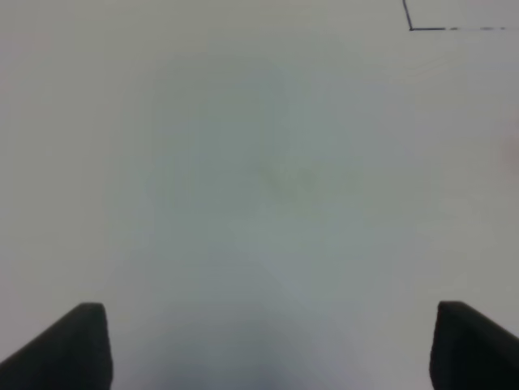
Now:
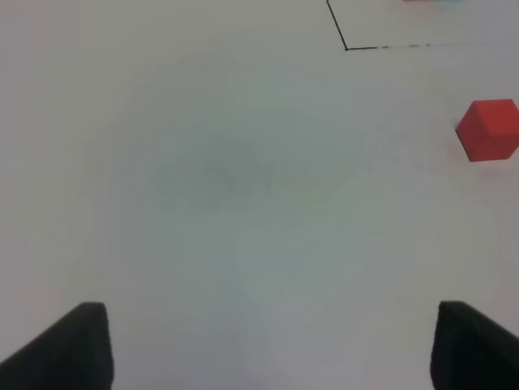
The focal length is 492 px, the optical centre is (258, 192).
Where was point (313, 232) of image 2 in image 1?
[360, 244]
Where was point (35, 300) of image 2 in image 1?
[78, 300]
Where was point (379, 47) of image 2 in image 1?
[447, 28]
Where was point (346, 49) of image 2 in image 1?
[411, 29]
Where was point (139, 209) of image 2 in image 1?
[181, 208]
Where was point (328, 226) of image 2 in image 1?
[377, 238]
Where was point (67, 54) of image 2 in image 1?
[111, 26]
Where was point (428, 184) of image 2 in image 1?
[489, 196]
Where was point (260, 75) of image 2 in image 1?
[314, 59]
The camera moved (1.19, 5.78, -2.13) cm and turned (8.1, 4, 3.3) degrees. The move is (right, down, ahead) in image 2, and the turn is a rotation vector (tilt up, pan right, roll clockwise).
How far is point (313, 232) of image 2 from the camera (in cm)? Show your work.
Match in image 1: (360, 244)
Lens distortion: small
With the camera's turn undone = (360, 244) rotated by (-8.1, -4, -3.3) degrees = (331, 310)
Parallax in y = 310 - 232 = 78 px
Pixels from centre = 310 - 192 = 118 px
Depth = (focal length * move down - pixels from centre * move ahead) / parallax = (492 * 5.78 - 118 * (-2.13)) / 78 = (2843.76 - (-251.34)) / 78 = 3095.1 / 78 = 39.7 cm
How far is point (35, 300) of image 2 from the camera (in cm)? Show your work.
Match in image 1: (78, 300)
Lens distortion: small
With the camera's turn undone = (78, 300) rotated by (-8.1, -4, -3.3) degrees = (38, 392)
Parallax in y = 392 - 300 = 92 px
Pixels from centre = 392 - 192 = 200 px
Depth = (focal length * move down - pixels from centre * move ahead) / parallax = (492 * 5.78 - 200 * (-2.13)) / 92 = (2843.76 - (-426)) / 92 = 3269.76 / 92 = 35.5 cm
